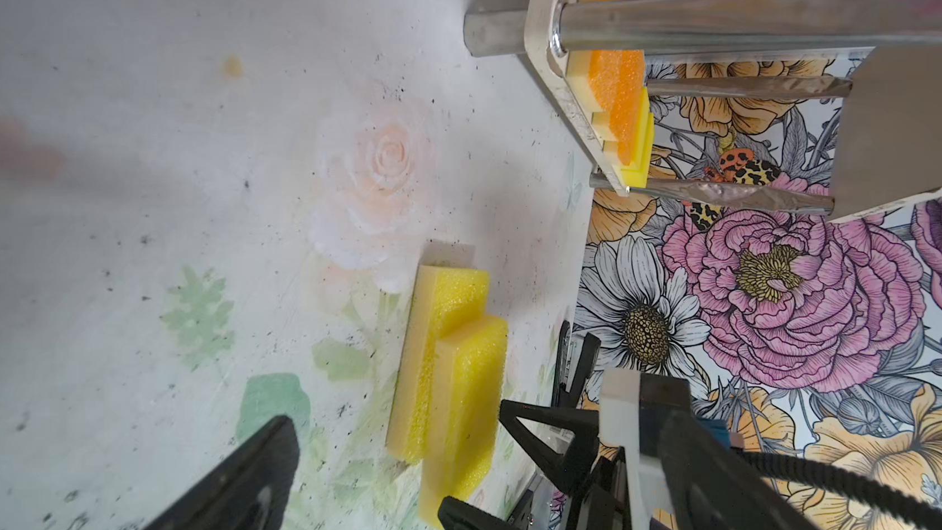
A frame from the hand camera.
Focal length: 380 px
- fingers to the yellow sponge at x=449, y=290 how far
(in inches) Leave out the unit.
= 6.0
